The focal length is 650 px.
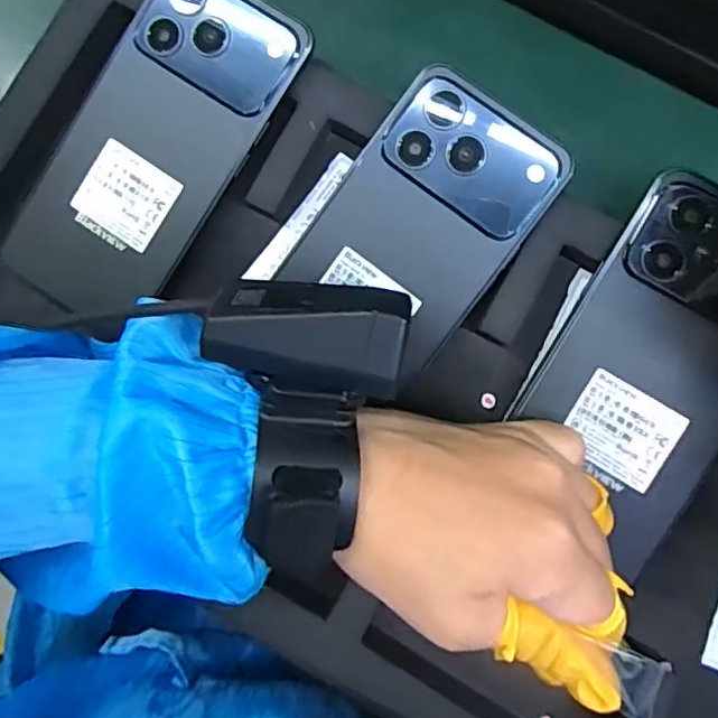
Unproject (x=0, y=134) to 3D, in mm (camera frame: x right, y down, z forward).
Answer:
(-161, -101, 270)

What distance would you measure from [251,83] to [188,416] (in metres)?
0.141

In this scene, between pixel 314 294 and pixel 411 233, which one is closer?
pixel 314 294

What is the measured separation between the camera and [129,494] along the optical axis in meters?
0.213

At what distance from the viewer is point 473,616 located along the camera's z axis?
232 millimetres

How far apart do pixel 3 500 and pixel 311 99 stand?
0.627 feet

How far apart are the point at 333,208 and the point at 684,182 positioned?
14.3cm

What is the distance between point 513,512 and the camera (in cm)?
22.7

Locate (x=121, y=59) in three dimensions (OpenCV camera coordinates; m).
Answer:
(-0.106, -0.134, 0.263)

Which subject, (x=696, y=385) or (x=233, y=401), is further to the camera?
(x=696, y=385)

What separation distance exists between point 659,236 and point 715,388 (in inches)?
2.53

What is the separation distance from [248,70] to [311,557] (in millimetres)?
190

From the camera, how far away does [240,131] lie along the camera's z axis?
264 millimetres

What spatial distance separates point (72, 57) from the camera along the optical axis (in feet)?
0.880

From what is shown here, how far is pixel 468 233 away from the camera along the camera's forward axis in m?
0.268

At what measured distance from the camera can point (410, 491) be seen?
0.760ft

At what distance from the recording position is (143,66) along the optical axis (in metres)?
0.260

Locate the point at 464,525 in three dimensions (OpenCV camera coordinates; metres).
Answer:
(0.033, 0.049, 0.227)

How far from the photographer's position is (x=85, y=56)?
0.269m

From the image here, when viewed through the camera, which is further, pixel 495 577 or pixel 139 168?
pixel 139 168

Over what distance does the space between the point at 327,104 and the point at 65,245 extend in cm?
13.5
